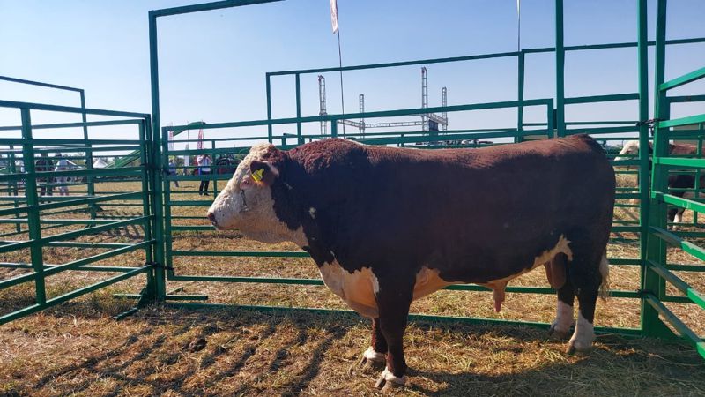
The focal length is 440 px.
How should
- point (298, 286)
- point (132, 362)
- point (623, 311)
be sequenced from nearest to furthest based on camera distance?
point (132, 362) < point (623, 311) < point (298, 286)

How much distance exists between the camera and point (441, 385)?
3.22m

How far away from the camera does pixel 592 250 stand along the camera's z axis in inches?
137

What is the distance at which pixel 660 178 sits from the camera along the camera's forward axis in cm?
377

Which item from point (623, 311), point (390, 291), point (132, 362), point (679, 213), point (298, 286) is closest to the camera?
point (390, 291)

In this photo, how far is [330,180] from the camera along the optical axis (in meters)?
3.22

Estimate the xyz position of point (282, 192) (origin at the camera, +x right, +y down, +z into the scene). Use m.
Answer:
(-0.52, -0.04, 3.32)

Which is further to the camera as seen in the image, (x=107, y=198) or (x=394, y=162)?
(x=107, y=198)

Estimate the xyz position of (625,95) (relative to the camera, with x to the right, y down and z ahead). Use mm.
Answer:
(2374, -893, 3869)

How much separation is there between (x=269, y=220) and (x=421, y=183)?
1.18 metres

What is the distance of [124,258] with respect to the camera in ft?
22.7

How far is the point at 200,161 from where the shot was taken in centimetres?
1547

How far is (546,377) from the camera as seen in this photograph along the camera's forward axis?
329 centimetres

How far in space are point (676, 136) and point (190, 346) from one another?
4580 mm

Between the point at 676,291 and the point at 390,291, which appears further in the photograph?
the point at 676,291

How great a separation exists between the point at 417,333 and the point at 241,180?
213cm

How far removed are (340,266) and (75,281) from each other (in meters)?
4.49

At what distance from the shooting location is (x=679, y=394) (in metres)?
3.05

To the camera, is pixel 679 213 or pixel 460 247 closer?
pixel 460 247

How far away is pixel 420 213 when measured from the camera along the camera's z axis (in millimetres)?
3154

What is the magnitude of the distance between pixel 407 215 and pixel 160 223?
11.0ft

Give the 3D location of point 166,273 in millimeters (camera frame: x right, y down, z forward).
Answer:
(-2276, 920, 5430)

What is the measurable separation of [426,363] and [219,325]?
212 cm
